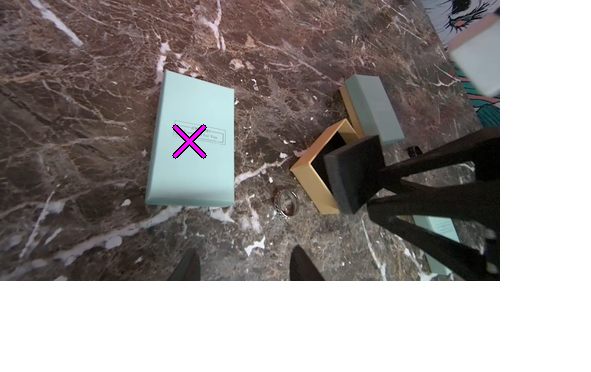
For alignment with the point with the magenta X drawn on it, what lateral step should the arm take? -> left: 3.4 centimetres
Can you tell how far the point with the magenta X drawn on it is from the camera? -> 13.7 centimetres
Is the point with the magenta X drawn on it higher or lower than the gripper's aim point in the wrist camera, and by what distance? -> up: 2.2 centimetres
